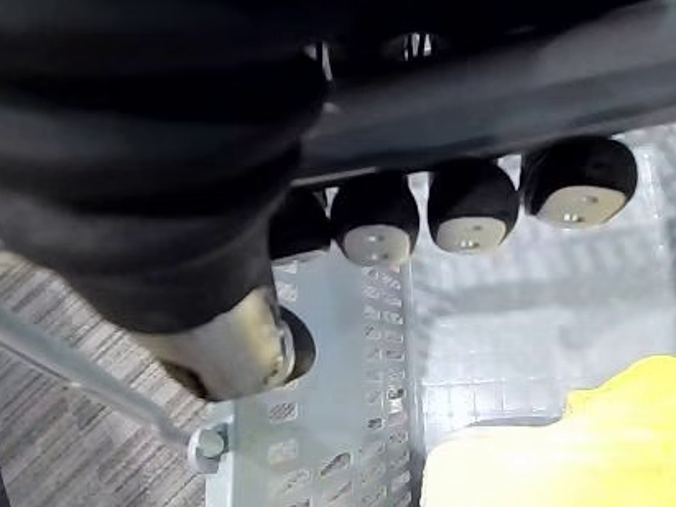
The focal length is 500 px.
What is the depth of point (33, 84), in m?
0.044
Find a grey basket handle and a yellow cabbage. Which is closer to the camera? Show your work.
Grey basket handle: at (602, 56), depth ≈ 7.3 cm
Yellow cabbage: at (602, 484), depth ≈ 26.4 cm
Compare the depths: 7.3 < 26.4
Closer to the camera: grey basket handle
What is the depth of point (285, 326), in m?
0.103
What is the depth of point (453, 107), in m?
0.079
